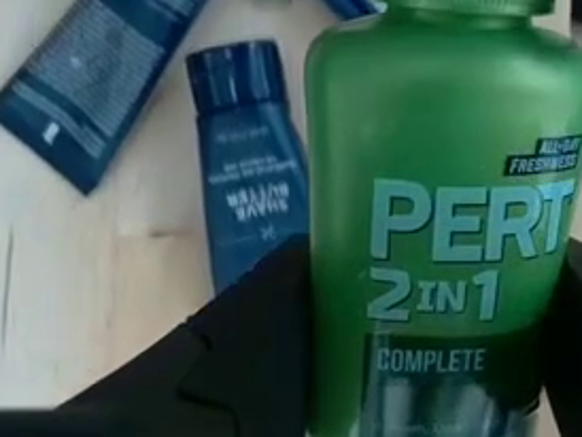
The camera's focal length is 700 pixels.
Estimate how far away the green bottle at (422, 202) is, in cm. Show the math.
True size ≈ 3.3 cm
Edge pixels: (311, 199), (575, 207)
Apparent size = √((575 - 311)² + (207 - 199)²) = 264 px
Depth = focal length × true size / apparent size = 700 × 3.3 / 264 = 8.8 cm
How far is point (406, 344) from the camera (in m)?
0.085
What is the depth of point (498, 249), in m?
0.083
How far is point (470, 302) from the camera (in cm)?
8.4
